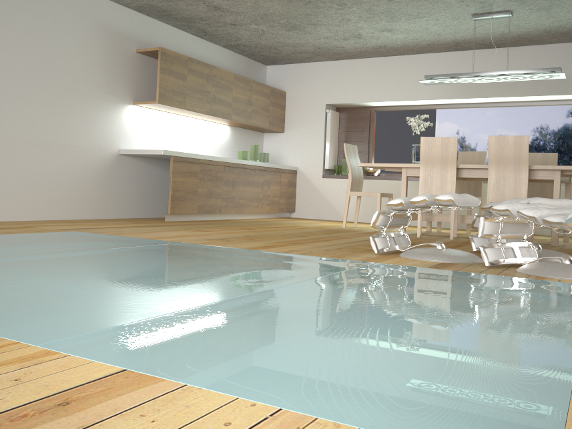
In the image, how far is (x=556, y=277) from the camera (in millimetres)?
3210

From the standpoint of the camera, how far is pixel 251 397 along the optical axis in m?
1.14

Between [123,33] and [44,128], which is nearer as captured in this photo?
[44,128]

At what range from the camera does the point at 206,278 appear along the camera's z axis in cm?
258

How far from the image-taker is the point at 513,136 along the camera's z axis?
18.2 feet

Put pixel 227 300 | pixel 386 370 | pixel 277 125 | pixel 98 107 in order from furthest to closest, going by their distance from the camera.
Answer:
1. pixel 277 125
2. pixel 98 107
3. pixel 227 300
4. pixel 386 370

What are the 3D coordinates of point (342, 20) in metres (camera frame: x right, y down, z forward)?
(0.66, -2.29, 6.89)

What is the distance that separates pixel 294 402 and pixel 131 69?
6326 millimetres

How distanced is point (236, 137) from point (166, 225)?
3.16m

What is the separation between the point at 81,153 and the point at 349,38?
12.2ft

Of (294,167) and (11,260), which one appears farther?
(294,167)

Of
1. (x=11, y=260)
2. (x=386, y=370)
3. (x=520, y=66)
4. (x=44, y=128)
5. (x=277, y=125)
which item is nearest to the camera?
(x=386, y=370)

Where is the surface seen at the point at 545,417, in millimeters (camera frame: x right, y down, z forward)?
(475, 371, 1121)

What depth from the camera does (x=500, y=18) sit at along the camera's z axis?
21.7 ft

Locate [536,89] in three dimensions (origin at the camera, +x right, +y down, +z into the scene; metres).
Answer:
(3.24, -1.63, 7.70)

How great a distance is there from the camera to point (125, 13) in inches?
263

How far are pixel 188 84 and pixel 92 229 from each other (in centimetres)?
285

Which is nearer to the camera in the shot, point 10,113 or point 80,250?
point 80,250

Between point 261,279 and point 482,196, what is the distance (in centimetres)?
537

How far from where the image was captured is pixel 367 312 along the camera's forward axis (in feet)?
6.62

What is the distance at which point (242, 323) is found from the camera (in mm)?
1746

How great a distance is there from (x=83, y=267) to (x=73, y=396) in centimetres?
174

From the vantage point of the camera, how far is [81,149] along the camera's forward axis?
6234 mm
